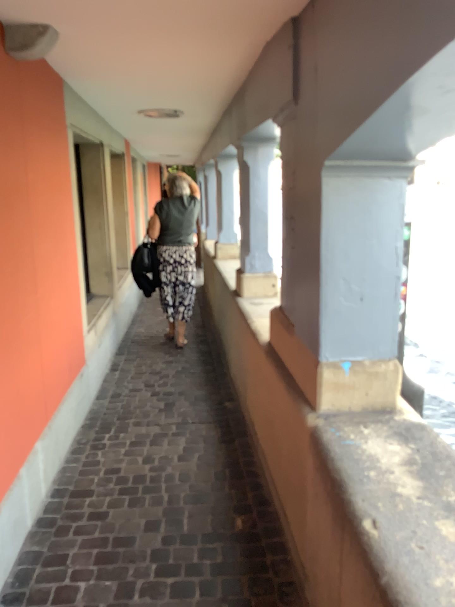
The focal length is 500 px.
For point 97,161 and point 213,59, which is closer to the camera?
point 213,59

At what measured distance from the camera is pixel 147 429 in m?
3.11

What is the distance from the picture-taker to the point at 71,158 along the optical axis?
3213 mm

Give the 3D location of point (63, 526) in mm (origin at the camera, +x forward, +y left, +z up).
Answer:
(2201, 713, -1007)

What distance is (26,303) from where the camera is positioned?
2254mm

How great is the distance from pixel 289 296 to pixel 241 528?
41.6 inches

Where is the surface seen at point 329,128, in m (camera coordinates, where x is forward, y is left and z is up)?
(1.49, -0.31, 0.50)

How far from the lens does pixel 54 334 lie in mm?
2670

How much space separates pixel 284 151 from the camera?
1.92 m

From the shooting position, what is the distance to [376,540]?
1.15 meters

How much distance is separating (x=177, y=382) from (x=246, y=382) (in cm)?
103

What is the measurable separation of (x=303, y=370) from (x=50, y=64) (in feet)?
6.63

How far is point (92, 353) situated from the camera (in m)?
3.60

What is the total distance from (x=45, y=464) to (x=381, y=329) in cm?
176

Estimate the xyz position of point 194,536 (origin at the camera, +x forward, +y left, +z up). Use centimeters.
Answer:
(214, 14, -102)

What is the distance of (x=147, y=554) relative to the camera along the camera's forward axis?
2.03 metres

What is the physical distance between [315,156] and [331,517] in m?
1.14

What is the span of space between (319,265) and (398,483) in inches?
28.7

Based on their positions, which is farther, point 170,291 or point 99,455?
point 170,291

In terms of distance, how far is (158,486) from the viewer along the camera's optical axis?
8.22ft

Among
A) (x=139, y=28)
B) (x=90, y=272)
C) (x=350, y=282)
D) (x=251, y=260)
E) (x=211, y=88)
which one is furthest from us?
(x=90, y=272)

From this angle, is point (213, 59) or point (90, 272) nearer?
point (213, 59)

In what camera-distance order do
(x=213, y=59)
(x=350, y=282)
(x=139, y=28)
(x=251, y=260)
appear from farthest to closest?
(x=251, y=260)
(x=213, y=59)
(x=139, y=28)
(x=350, y=282)
